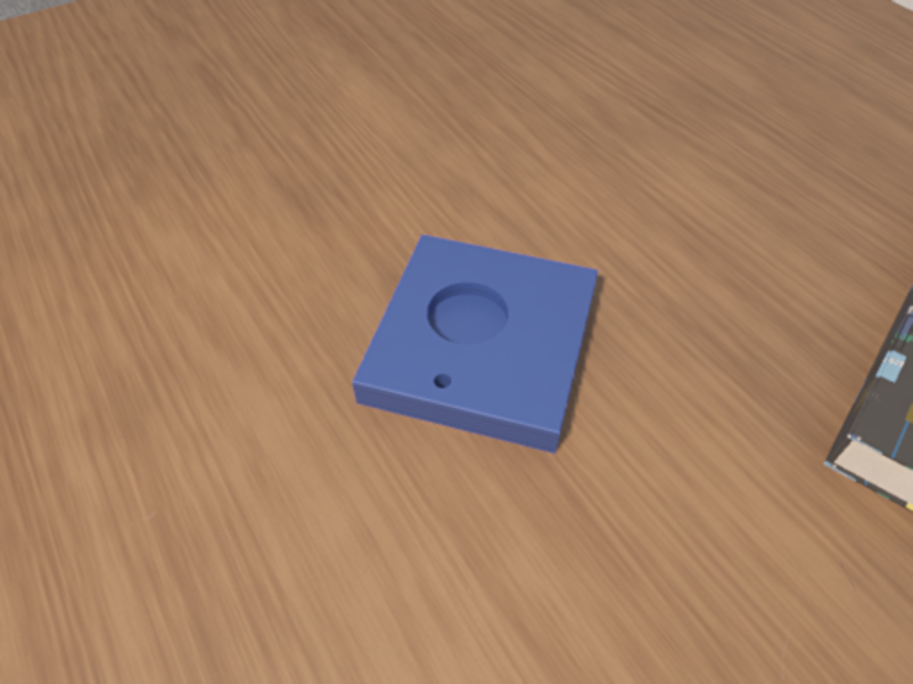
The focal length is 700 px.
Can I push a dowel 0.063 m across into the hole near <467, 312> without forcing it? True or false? false
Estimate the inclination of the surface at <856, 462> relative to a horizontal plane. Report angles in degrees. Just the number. 89
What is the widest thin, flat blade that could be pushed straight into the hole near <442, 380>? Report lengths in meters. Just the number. 0.006
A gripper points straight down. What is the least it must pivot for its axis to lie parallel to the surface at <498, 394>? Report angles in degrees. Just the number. 90
